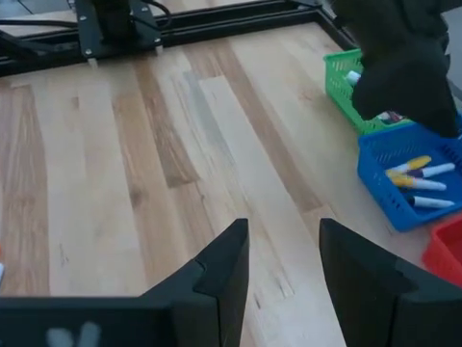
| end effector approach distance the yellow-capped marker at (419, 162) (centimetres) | 28.0 |
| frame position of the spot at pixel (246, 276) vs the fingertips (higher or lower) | lower |
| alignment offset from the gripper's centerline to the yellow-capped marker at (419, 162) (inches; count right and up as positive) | [+7.8, -2.6] |
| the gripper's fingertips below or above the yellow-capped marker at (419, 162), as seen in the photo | below |
